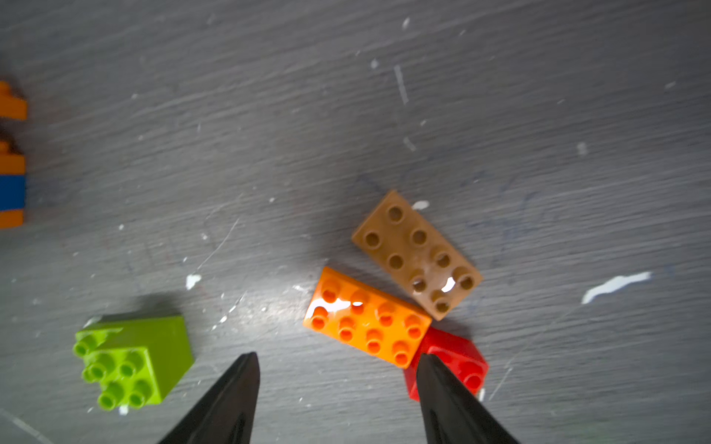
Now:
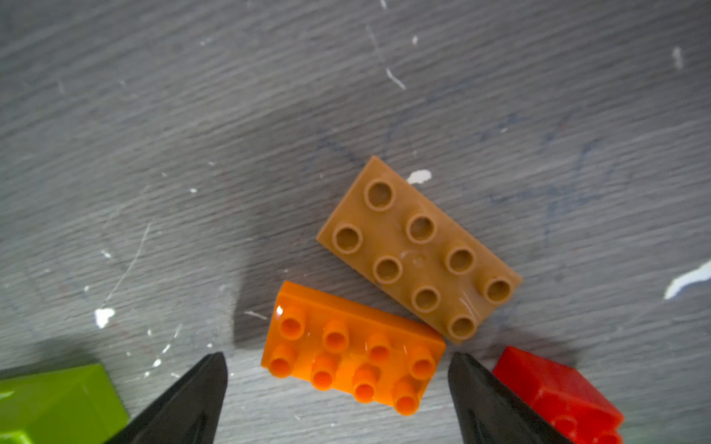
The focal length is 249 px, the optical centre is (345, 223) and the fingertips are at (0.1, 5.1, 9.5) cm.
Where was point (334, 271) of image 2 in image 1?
[359, 263]
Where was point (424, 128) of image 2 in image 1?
[425, 175]
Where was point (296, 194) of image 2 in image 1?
[339, 208]
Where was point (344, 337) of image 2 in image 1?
[363, 307]
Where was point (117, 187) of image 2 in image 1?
[221, 192]
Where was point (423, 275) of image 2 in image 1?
[418, 268]
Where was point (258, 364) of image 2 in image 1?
[297, 326]
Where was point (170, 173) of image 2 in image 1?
[258, 187]
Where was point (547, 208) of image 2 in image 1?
[502, 233]
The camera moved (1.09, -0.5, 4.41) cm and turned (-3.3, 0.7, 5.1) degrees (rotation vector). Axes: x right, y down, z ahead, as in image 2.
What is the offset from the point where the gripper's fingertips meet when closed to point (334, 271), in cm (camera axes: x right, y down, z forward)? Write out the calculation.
Same point in image 1: (359, 263)
Lens distortion: small
With the camera's turn undone = (359, 263) rotated by (3.3, -0.7, -5.1) degrees = (359, 247)
Shift in x = 359 - 334 = 25 px
Pixels from centre = 359 - 345 = 14 px
Depth = (focal length * move right - pixels from centre * move ahead) / shift = (249 * 1.09 - 14 * 4.41) / 25 = (271.41 - 61.74) / 25 = 209.67 / 25 = 8.4 cm
Right of the camera = (x - centre x) * depth / focal length = (334 - 345) * 8.4 / 249 = -0.4 cm
Down from the camera = (y - centre y) * depth / focal length = (271 - 223) * 8.4 / 249 = 1.6 cm
From the fingertips = (right, down, depth) - fingertips = (-0.4, 1.6, 8.4) - (0.1, 5.1, 9.5) = (-0.5, -3.5, -1.1) cm
Between the fingers? no
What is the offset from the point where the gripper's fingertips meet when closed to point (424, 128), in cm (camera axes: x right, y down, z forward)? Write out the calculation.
Same point in image 1: (425, 175)
Lens distortion: small
With the camera's turn undone = (425, 175) rotated by (3.3, -0.7, -5.1) degrees = (417, 153)
Shift in y = 153 - 128 = 25 px
Pixels from centre = 153 - 223 = -70 px
Depth = (focal length * move down - pixels from centre * move ahead) / shift = (249 * (-0.5) - (-70) * 4.41) / 25 = (-124.5 - (-308.7)) / 25 = 184.2 / 25 = 7.4 cm
Right of the camera ≈ 2.4 cm
Down from the camera ≈ -2.6 cm
From the fingertips = (right, down, depth) - fingertips = (2.4, -2.6, 7.4) - (0.1, 5.1, 9.5) = (2.3, -7.7, -2.1) cm
Between the fingers? no
